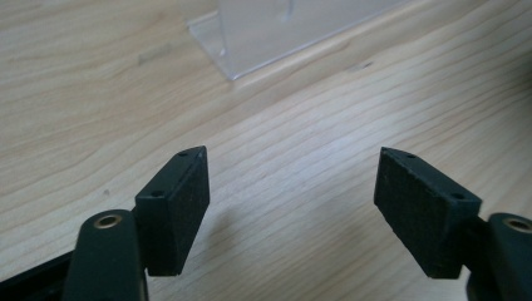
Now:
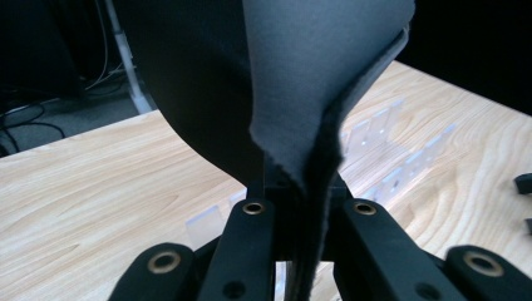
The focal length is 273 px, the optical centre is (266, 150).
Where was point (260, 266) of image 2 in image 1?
on the gripper
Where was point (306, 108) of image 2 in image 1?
moved
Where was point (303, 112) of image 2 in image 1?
moved
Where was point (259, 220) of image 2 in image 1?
on the gripper
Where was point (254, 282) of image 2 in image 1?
on the gripper
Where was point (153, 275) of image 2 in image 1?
on the gripper
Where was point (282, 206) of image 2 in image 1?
moved
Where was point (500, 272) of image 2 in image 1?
on the gripper
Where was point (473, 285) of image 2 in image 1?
on the gripper
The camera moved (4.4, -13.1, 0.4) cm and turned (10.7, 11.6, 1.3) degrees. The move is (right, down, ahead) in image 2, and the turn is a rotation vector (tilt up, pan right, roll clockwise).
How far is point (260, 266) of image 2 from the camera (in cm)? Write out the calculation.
Same point in image 1: it moves with the camera, so can't triangulate
Depth: about 5.5 cm
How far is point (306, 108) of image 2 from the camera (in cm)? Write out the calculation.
Same point in image 1: it moved, so can't triangulate
Depth: about 7.2 cm
